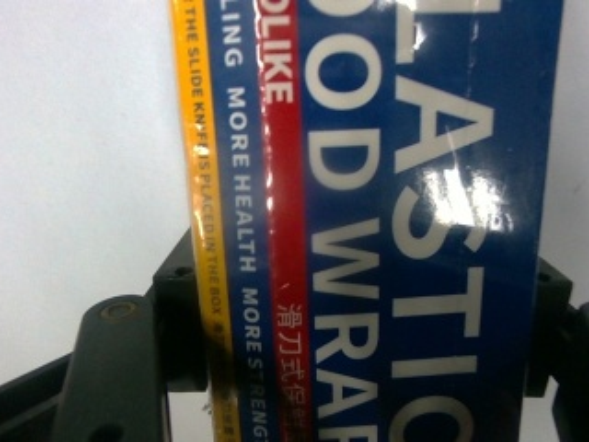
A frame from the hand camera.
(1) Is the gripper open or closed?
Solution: Open, with its fingers apart around the box.
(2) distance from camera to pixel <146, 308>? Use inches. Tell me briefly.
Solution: 2.6 in from the camera.
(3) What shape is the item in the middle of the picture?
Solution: It is a long rectangular box.
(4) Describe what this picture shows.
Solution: A blue box of plastic food wrap with red and yellow stripes sits between the black fingers of a gripper, against a white surface.
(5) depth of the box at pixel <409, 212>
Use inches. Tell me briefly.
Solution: 2.1 in or so.
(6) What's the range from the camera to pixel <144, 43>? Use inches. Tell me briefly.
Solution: About 4.0 in.
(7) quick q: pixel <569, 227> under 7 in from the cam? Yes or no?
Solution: yes
